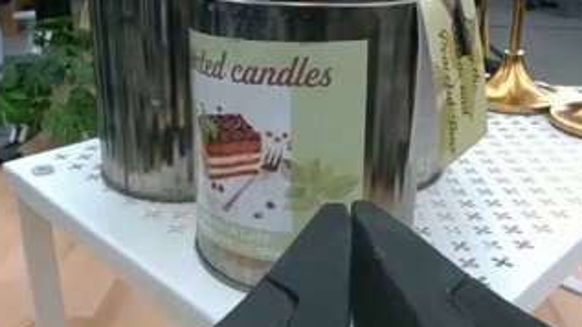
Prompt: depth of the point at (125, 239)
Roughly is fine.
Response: 21 centimeters

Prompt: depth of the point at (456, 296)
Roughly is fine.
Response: 7 centimeters

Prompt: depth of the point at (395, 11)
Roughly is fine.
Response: 15 centimeters

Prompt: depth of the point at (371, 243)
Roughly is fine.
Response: 9 centimeters

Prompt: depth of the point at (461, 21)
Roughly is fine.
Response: 17 centimeters

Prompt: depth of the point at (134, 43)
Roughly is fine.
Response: 22 centimeters

